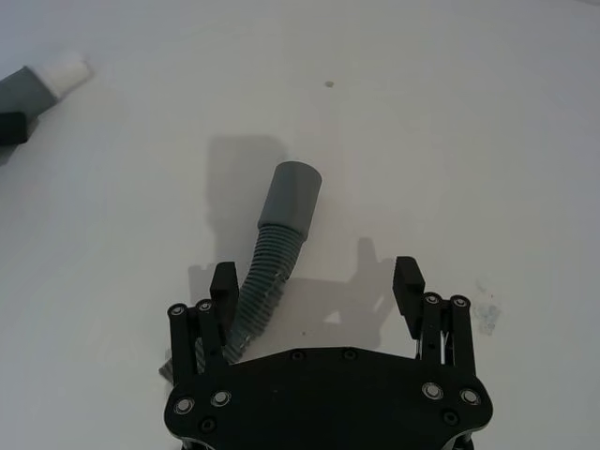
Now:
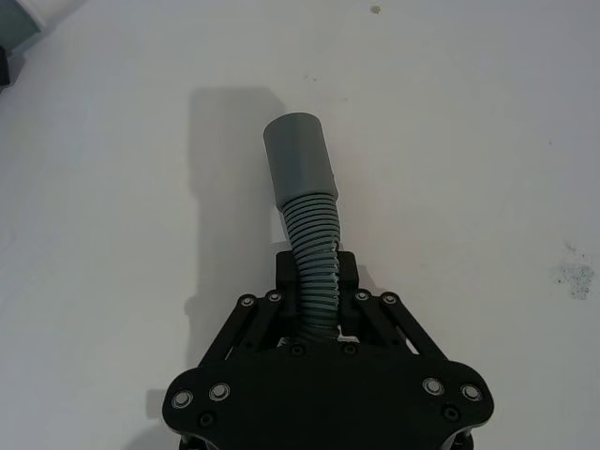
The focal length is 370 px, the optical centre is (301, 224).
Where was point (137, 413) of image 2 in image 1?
[101, 435]
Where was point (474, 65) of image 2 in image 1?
[403, 151]
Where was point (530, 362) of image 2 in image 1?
hidden
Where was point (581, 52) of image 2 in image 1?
[490, 144]
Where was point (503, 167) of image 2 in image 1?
[423, 235]
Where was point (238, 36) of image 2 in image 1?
[214, 123]
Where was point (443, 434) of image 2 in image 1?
on the gripper
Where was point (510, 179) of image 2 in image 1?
[428, 245]
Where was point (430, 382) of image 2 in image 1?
on the gripper
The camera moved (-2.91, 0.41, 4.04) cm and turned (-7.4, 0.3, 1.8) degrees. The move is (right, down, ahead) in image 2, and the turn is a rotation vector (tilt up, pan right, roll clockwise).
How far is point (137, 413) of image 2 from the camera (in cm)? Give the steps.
Same point in image 1: (101, 435)
Lens distortion: small
Corrected for the turn = (101, 435) rotated by (7.4, -0.3, -1.8) degrees = (117, 382)
Disparity in y = 382 - 413 = -31 px
Pixels from centre = 382 - 224 = 158 px
Depth = (focal length * move down - pixels from centre * move ahead) / disparity = (370 * 0.41 - 158 * 4.04) / (-31) = (151.7 - 638.32) / (-31) = -486.62 / (-31) = 15.7 cm
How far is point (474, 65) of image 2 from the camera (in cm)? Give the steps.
Same point in image 1: (403, 151)
Lens distortion: small
Corrected for the turn = (403, 151) rotated by (7.4, -0.3, -1.8) degrees = (401, 97)
Disparity in x = 401 - 474 = -73 px
Pixels from centre = 401 - 301 = 100 px
Depth = (focal length * move right - pixels from centre * move ahead) / disparity = (370 * (-2.91) - 100 * 4.04) / (-73) = (-1076.7 - 404) / (-73) = -1480.7 / (-73) = 20.3 cm
